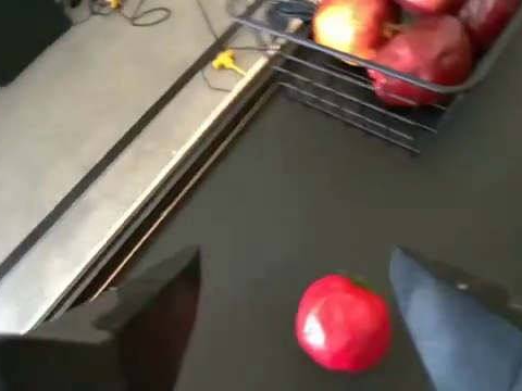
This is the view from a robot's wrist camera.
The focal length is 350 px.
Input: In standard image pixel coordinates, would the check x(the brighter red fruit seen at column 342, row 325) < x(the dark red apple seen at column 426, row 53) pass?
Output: yes
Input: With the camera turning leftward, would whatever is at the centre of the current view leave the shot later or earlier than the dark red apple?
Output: later
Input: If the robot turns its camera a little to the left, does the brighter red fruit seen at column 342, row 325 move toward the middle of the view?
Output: no
